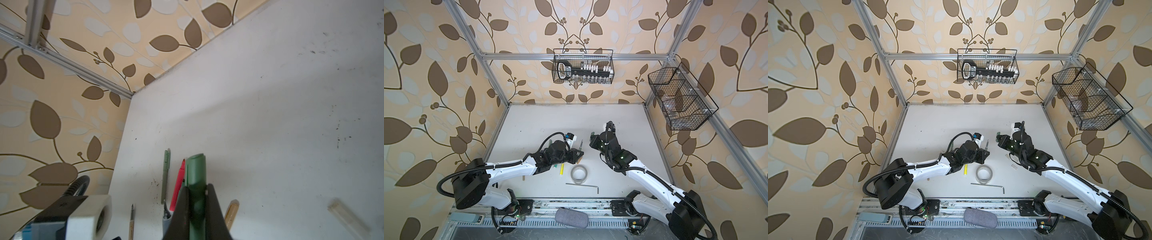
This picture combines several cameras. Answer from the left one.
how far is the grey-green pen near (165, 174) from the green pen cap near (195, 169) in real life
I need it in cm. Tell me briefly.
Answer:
That's roughly 33.9 cm.
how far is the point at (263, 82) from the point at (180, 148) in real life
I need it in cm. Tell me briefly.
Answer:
That's roughly 27.2 cm.
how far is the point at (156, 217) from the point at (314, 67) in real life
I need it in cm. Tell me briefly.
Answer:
That's roughly 49.2 cm.
